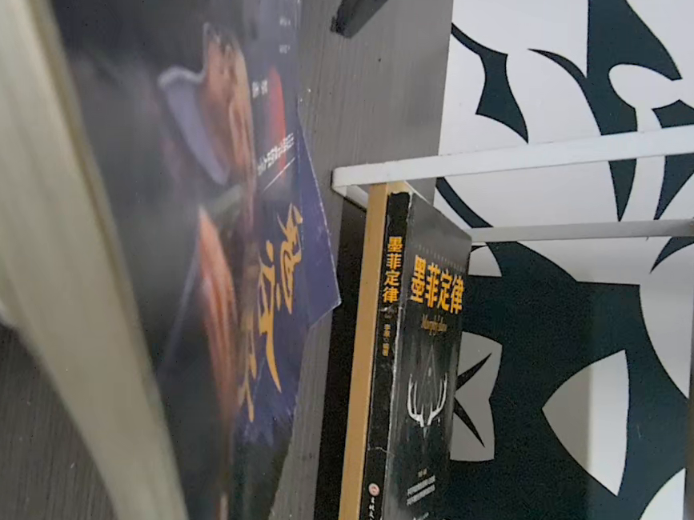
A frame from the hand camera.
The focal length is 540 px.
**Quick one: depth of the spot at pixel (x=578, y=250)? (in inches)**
23.5

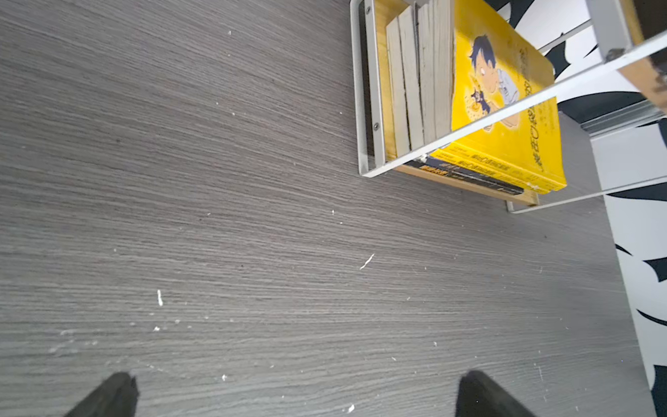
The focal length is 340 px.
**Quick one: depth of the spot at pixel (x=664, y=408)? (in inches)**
28.1

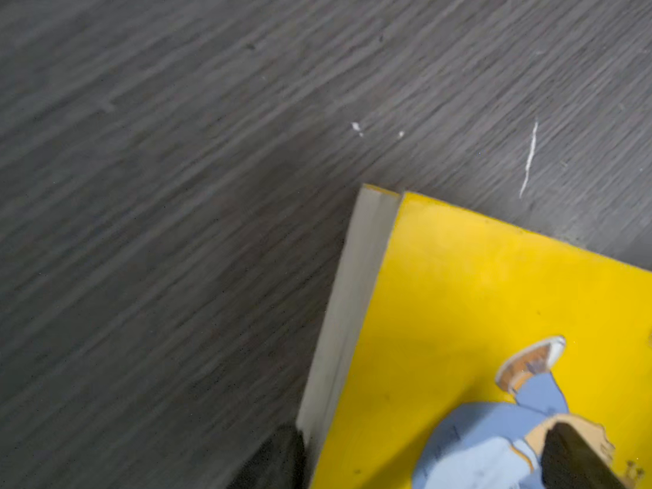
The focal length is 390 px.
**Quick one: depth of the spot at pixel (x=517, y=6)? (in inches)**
4.2

